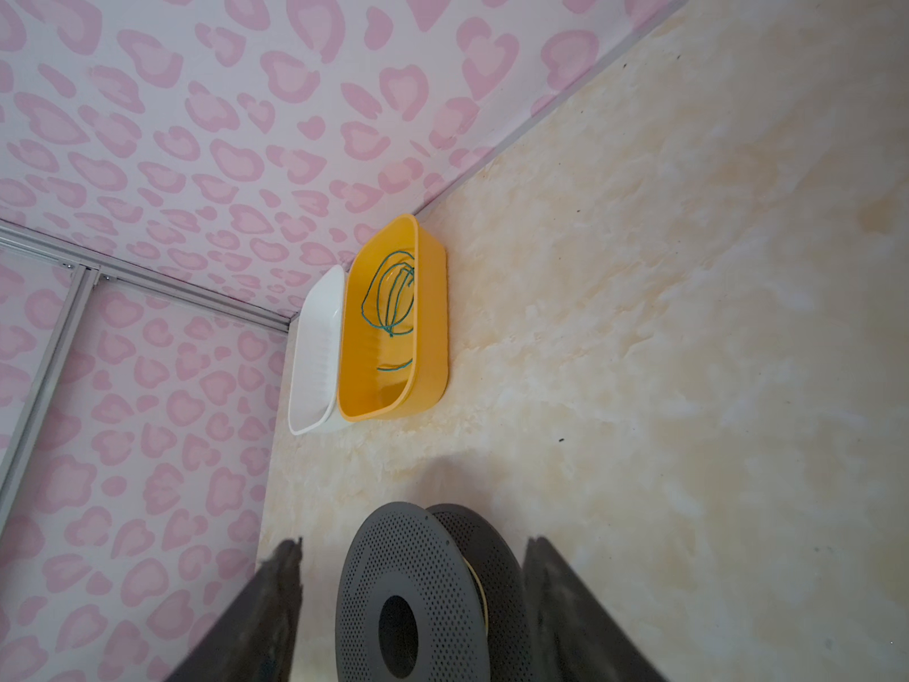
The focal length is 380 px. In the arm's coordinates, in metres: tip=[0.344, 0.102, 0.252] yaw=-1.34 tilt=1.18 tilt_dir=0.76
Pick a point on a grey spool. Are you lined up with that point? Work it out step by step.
Grey spool: at (403, 621)
Spot straight below the gripper: (716, 547)
Offset right in the picture ≈ -0.245 m
Offset up in the picture ≈ -0.055 m
Picture right, in the arm's axes = (cos(yaw), sin(yaw)) = (cos(-1.34), sin(-1.34)) = (0.229, -0.973)
Picture up, in the arm's axes = (-sin(yaw), cos(yaw)) = (0.973, 0.229)
Move = offset right * picture right + offset up * picture up = -0.245 * (0.229, -0.973) + (-0.055) * (0.973, 0.229) = (-0.110, 0.226) m
Goal = tip + move = (0.344, 0.102) + (-0.110, 0.226) = (0.234, 0.328) m
Distance to move = sqrt((-0.110)^2 + 0.226^2) = 0.251 m
Lined up (within 0.02 m)? 0.251 >= 0.02, so no
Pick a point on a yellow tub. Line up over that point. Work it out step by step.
Yellow tub: at (376, 394)
Spot straight below the gripper: (716, 547)
Offset right in the picture ≈ -0.343 m
Offset up in the picture ≈ 0.182 m
Picture right, in the arm's axes = (cos(yaw), sin(yaw)) = (cos(-1.34), sin(-1.34)) = (0.229, -0.973)
Picture up, in the arm's axes = (-sin(yaw), cos(yaw)) = (0.973, 0.229)
Move = offset right * picture right + offset up * picture up = -0.343 * (0.229, -0.973) + 0.182 * (0.973, 0.229) = (0.099, 0.375) m
Goal = tip + move = (0.344, 0.102) + (0.099, 0.375) = (0.443, 0.477) m
Distance to move = sqrt(0.099^2 + 0.375^2) = 0.388 m
Lined up already (within 0.02 m)? 0.388 >= 0.02, so no
